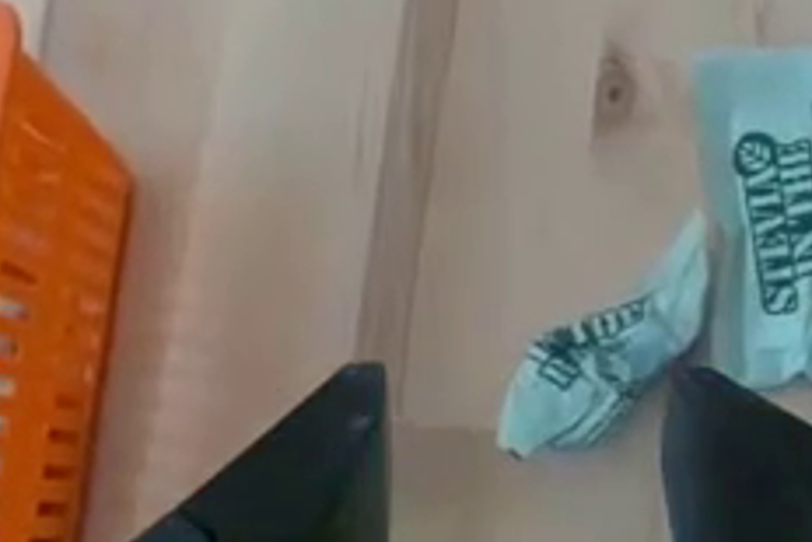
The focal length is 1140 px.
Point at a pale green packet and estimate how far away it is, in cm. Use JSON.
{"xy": [792, 103], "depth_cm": 20.1}
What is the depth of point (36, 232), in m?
0.216
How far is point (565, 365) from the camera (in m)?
0.201
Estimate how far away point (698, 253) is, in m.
0.202
